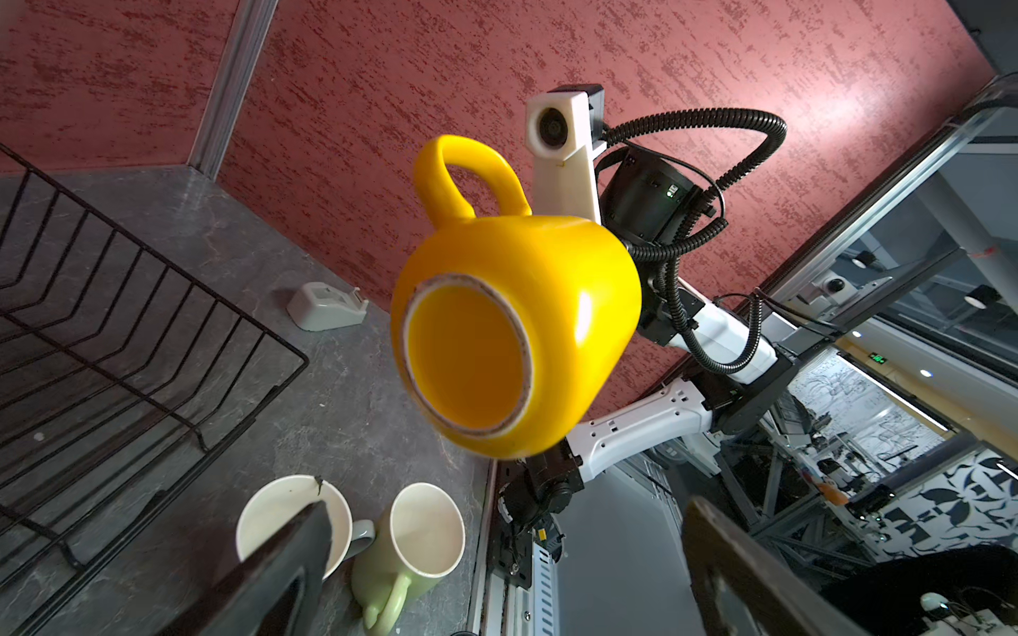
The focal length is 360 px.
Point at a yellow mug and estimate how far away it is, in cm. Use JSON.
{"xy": [517, 294], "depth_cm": 10.3}
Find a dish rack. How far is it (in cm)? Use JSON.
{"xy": [143, 372], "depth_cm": 37.2}
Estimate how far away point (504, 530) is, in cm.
50.7
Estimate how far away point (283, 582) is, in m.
0.075
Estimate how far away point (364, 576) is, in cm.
33.4
